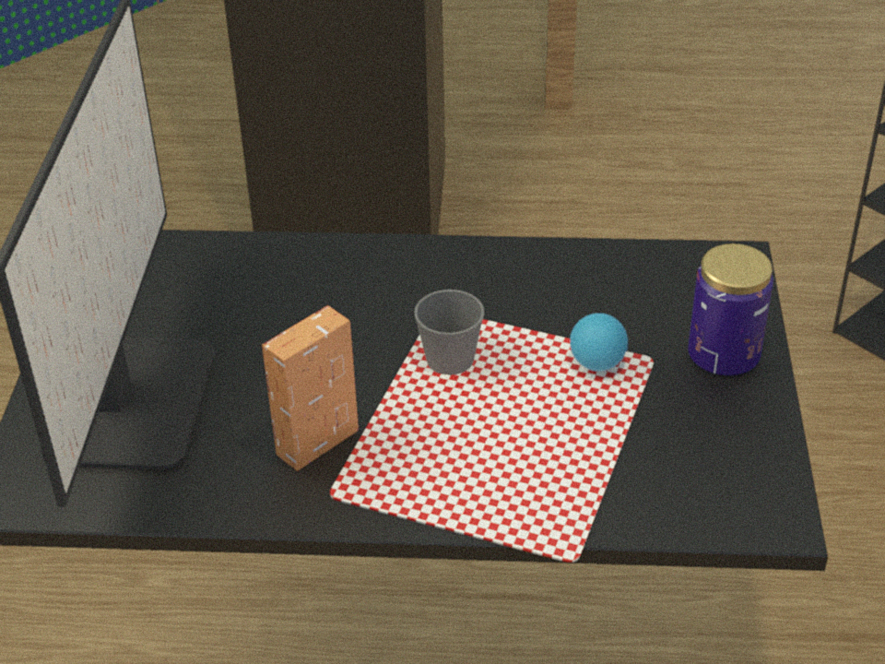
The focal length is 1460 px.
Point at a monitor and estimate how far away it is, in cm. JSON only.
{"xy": [96, 285], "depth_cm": 158.2}
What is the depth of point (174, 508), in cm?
162.0
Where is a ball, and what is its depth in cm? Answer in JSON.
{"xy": [598, 342], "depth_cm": 172.8}
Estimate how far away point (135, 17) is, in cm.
420.7
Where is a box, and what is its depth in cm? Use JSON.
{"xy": [311, 386], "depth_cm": 160.4}
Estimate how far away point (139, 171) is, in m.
1.741
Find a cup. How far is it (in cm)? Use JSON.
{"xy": [449, 320], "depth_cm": 179.6}
